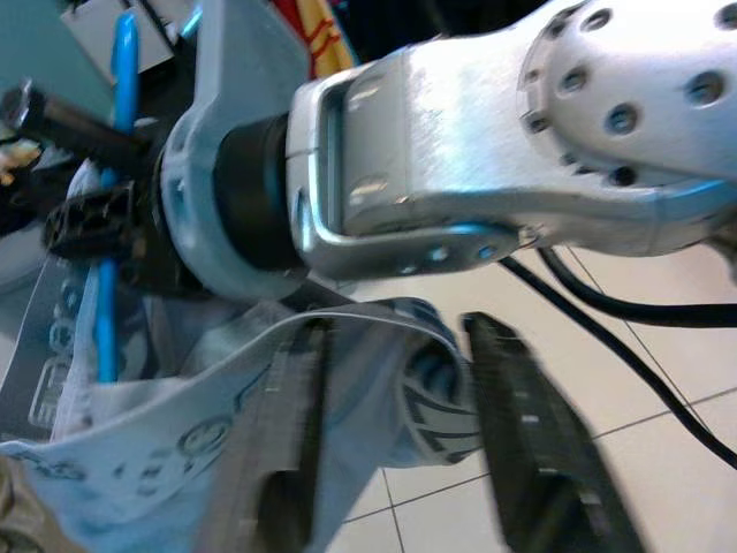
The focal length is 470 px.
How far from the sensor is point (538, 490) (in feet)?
0.23

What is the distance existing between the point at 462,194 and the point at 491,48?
3.6 cm

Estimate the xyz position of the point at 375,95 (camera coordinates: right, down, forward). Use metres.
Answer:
(0.001, -0.044, 0.113)

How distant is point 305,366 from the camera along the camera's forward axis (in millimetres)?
86

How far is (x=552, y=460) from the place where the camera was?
0.230 feet

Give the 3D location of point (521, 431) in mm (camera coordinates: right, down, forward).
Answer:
(24, 25, 75)

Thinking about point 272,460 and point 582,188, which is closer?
point 272,460

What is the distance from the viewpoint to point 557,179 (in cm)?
10.2

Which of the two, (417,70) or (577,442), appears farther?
(417,70)

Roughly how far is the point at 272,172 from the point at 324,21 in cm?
87.2

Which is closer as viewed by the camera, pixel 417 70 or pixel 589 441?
pixel 589 441

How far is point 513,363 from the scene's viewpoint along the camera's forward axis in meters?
0.09

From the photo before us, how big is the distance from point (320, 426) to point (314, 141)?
6.9 centimetres

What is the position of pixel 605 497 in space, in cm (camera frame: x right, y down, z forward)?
(3.3, 3.1, 6.5)

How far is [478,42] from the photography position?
10.9 cm

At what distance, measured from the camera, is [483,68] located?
4.25 inches

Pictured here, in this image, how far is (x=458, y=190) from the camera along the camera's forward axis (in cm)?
10.3

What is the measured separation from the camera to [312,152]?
0.11 meters
